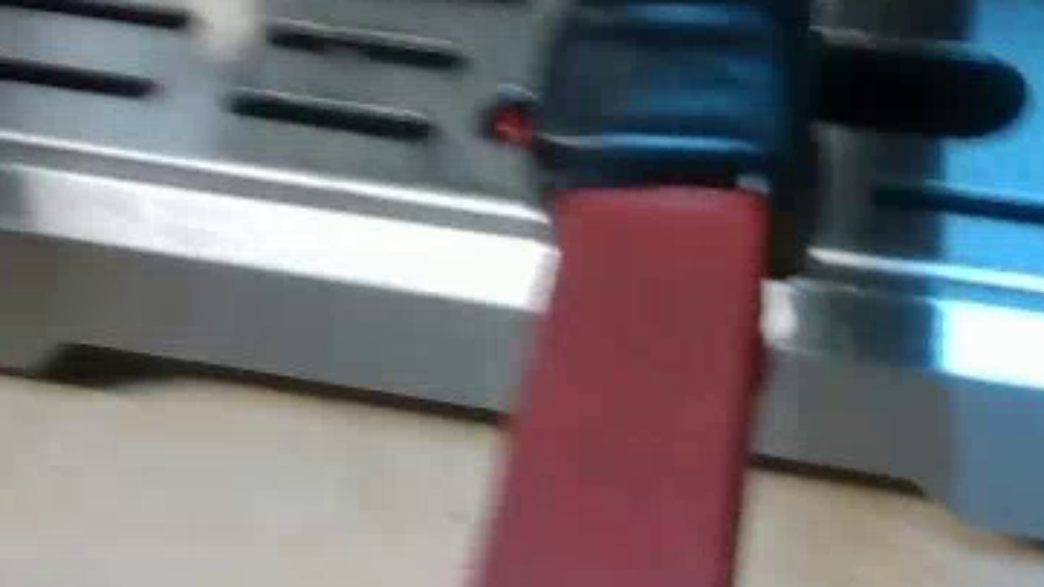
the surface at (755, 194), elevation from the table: 15 cm.
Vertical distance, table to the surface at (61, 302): 4 cm.
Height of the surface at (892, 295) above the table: 5 cm.
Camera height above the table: 28 cm.
